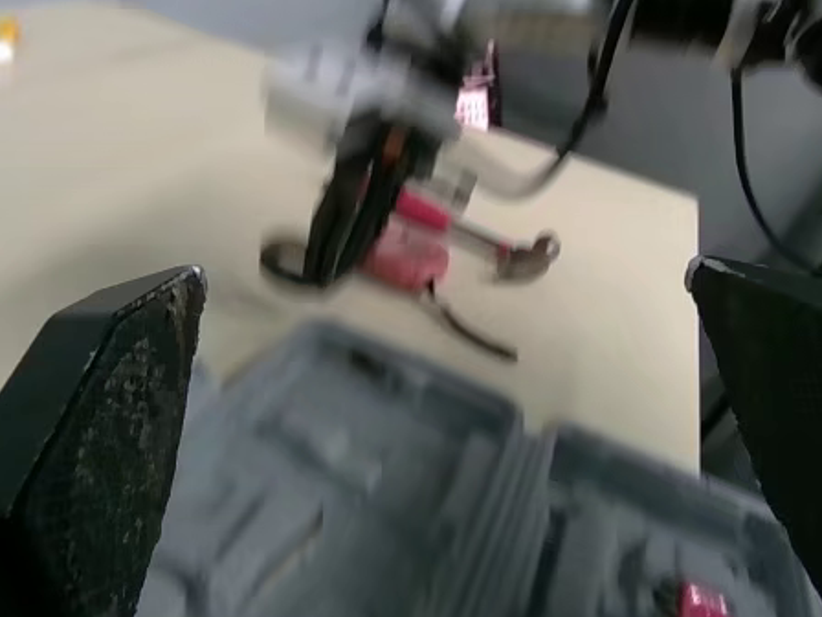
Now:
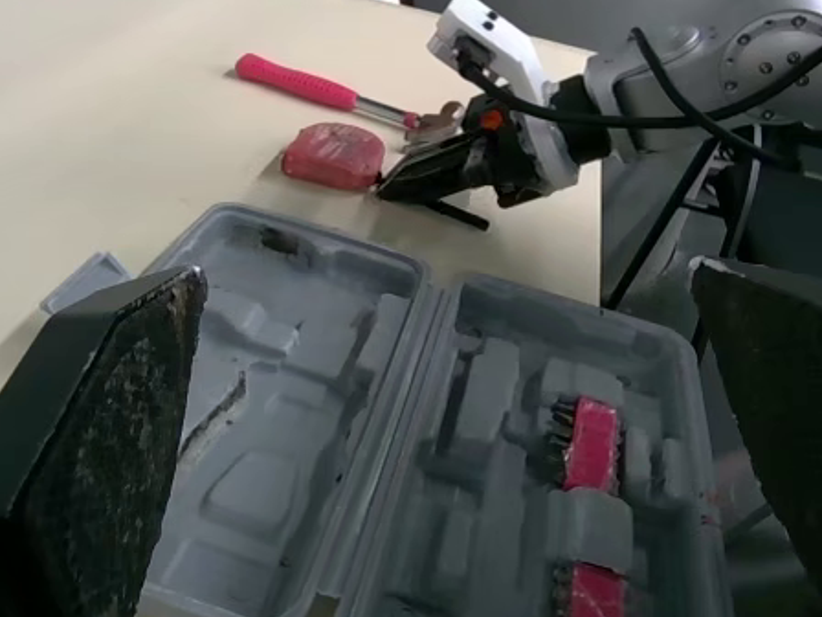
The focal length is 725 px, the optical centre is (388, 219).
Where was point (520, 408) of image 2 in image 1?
[617, 589]
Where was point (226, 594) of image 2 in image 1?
out of view
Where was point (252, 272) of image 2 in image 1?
[337, 395]
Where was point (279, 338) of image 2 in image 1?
[361, 473]
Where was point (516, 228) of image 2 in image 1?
[609, 375]
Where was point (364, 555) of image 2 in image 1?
out of view
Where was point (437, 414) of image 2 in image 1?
[526, 582]
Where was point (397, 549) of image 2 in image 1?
out of view
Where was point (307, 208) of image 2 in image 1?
[394, 331]
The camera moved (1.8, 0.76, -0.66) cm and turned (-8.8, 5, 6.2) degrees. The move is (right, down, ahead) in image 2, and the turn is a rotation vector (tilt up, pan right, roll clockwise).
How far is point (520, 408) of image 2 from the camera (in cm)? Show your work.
Same point in image 1: (617, 589)
Lens distortion: small
Without the rotation = (617, 589) rotated by (8.8, -5, -6.2) degrees = (567, 430)
Parallax in x = 567 - 520 = 47 px
Pixels from centre = 567 - 388 = 179 px
Depth = (focal length × move right - pixels from centre × move ahead) / parallax = (725 × 1.8 - 179 × (-0.66)) / 47 = (1305 - (-118.14)) / 47 = 1423.14 / 47 = 30.3 cm
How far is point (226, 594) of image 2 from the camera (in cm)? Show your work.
Same point in image 1: out of view, so can't triangulate
Depth by eye ≈ 21.4 cm
